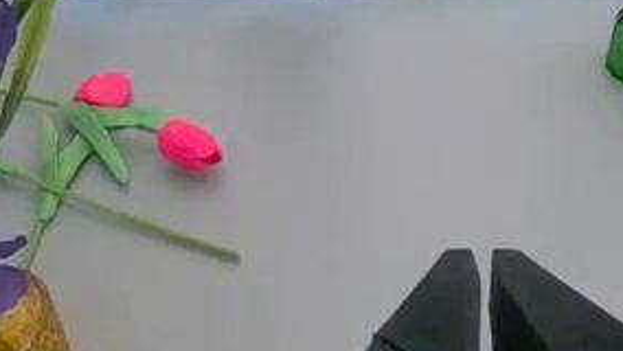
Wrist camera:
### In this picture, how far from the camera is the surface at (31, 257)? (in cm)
49.4

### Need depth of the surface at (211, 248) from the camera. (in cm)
48.3

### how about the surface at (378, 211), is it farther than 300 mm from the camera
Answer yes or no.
Yes.

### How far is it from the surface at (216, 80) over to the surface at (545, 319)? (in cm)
54.6

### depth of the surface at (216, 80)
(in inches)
23.8

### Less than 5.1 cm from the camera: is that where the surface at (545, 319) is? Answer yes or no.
No.

